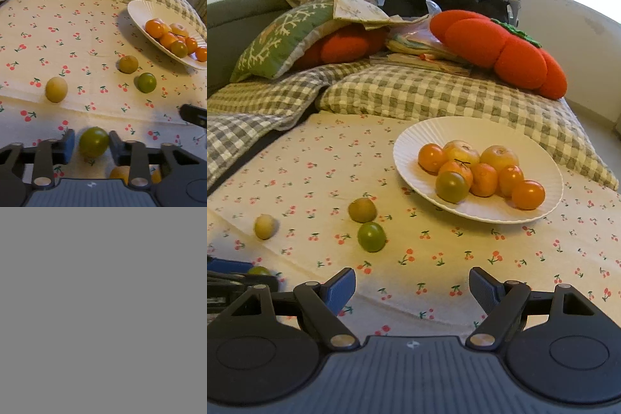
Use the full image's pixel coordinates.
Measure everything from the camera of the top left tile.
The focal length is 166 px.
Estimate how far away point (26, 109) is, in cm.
17.2
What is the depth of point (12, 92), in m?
0.177
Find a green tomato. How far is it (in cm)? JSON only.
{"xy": [94, 141], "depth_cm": 14.3}
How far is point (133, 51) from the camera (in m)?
0.274
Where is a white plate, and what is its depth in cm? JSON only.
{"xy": [138, 13], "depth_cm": 29.9}
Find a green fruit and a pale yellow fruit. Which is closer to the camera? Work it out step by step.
Green fruit: at (147, 82), depth ≈ 21.7 cm
Pale yellow fruit: at (56, 89), depth ≈ 17.4 cm
Compare the depths: 17.4 < 21.7
Closer: pale yellow fruit
